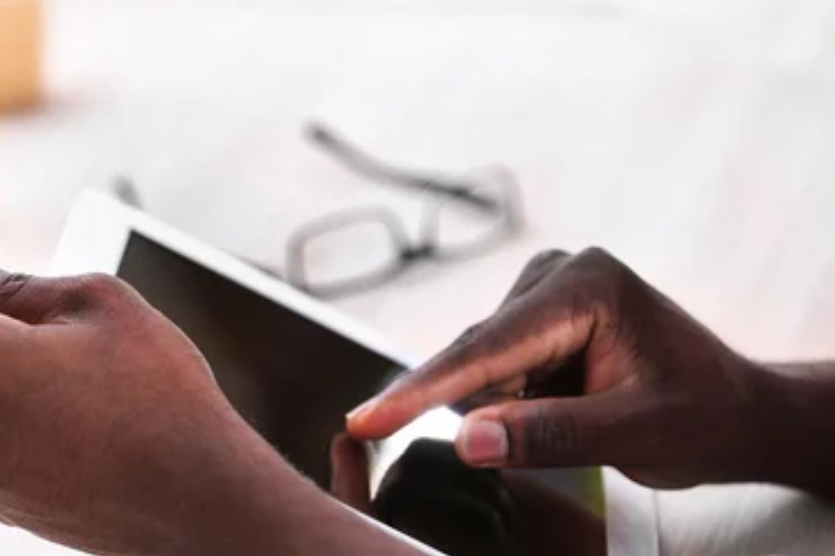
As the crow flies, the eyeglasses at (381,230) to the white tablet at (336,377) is 0.3 m.
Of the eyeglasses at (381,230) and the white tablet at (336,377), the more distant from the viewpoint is the eyeglasses.
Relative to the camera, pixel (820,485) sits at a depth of 1.0 m.
